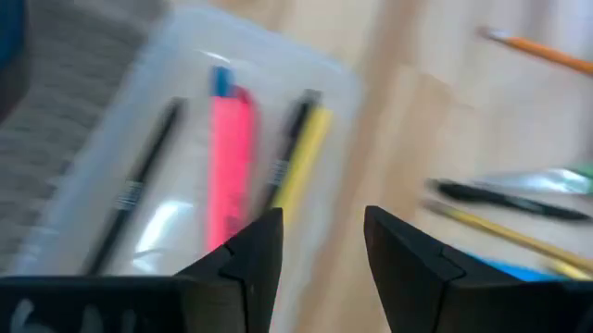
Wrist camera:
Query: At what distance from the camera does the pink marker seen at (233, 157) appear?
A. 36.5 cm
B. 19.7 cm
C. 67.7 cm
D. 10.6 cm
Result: B. 19.7 cm
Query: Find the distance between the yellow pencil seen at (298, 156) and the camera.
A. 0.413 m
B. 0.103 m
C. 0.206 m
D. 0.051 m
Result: C. 0.206 m
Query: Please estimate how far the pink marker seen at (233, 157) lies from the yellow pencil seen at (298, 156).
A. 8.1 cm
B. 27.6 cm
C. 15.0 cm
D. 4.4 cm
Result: D. 4.4 cm
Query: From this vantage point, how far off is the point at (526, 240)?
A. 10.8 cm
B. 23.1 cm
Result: B. 23.1 cm
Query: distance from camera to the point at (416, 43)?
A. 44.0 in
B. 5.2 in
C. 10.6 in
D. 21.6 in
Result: C. 10.6 in
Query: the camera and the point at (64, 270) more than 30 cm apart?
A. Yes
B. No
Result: B. No
